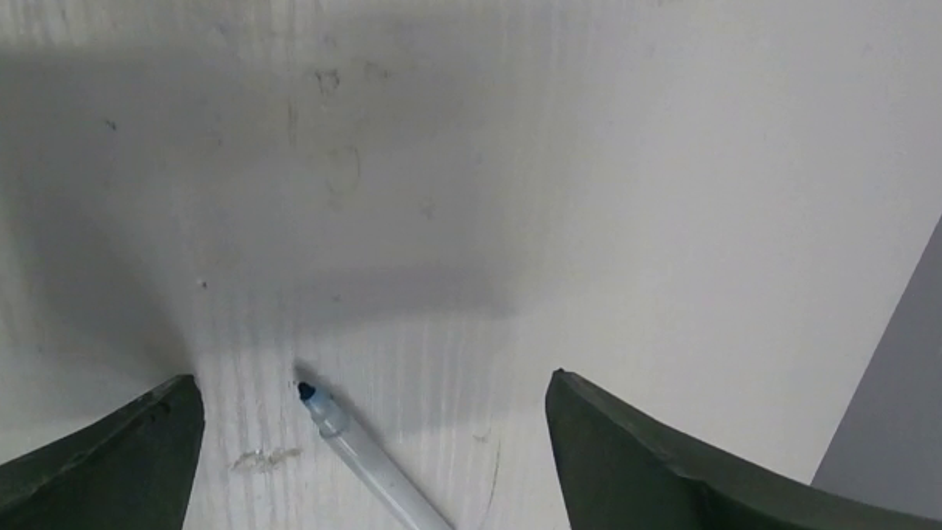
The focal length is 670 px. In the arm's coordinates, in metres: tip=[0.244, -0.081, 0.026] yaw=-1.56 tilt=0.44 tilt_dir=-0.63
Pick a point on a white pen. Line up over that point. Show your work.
White pen: pixel (344, 434)
Spot straight below the gripper: (359, 345)
Offset right in the picture ≈ -0.004 m
Offset up in the picture ≈ -0.026 m
Picture right, in the arm's axes = (cos(yaw), sin(yaw)) = (cos(-1.56), sin(-1.56)) = (0.011, -1.000)
Picture up, in the arm's axes = (-sin(yaw), cos(yaw)) = (1.000, 0.011)
Move = offset right × picture right + offset up × picture up = -0.004 × (0.011, -1.000) + (-0.026) × (1.000, 0.011) = (-0.026, 0.004) m
Goal = tip + move = (0.244, -0.081) + (-0.026, 0.004) = (0.218, -0.077) m
Distance to move = √((-0.026)² + 0.004²) = 0.026 m
Lined up to begin with (within 0.02 m)? 0.026 ≥ 0.02, so no
